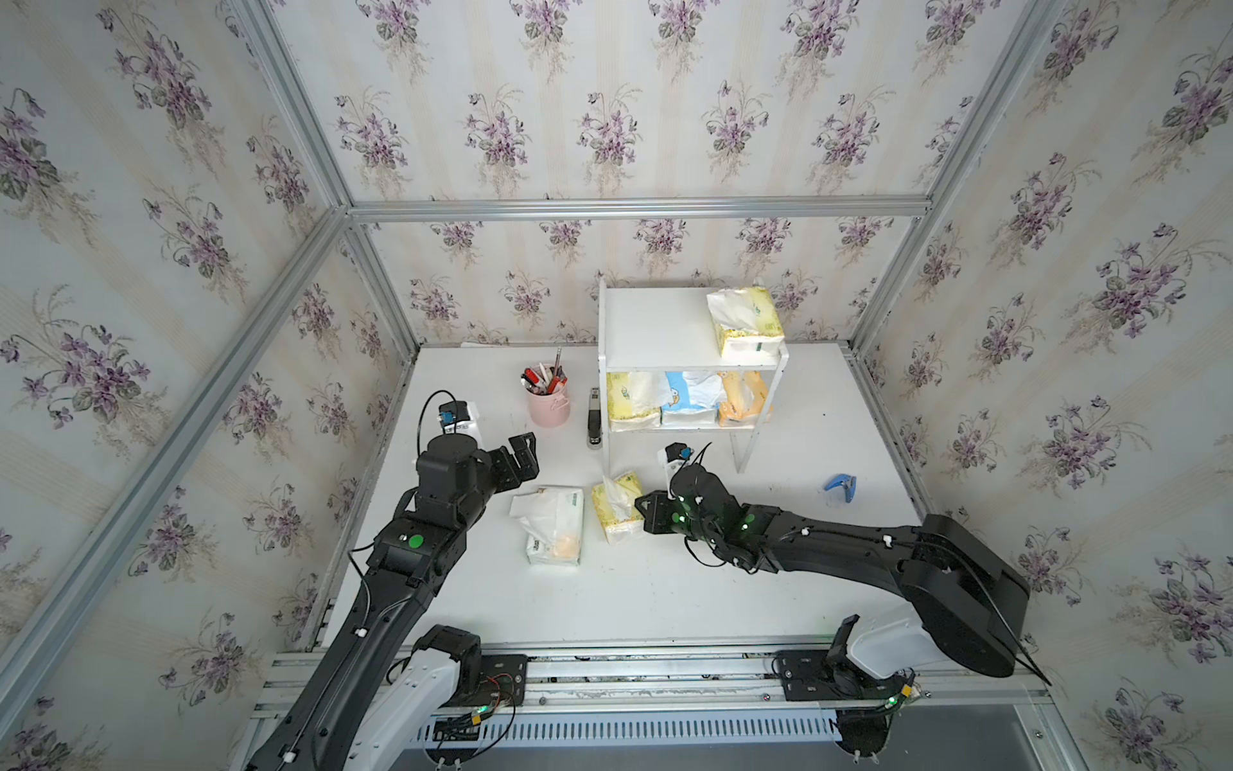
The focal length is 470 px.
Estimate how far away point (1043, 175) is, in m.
0.752
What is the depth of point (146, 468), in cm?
55.0
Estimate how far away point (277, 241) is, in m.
0.793
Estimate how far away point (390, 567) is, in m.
0.491
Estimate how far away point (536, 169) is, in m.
0.923
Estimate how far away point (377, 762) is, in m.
0.481
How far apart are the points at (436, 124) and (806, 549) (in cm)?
92.3
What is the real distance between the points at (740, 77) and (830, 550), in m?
0.782
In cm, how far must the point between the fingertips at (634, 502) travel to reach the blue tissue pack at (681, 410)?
18.5
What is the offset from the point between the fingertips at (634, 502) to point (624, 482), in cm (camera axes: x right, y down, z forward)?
-1.8, -2.9, 3.7
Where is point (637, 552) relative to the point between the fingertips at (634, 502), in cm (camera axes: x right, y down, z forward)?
0.6, 10.2, 3.0
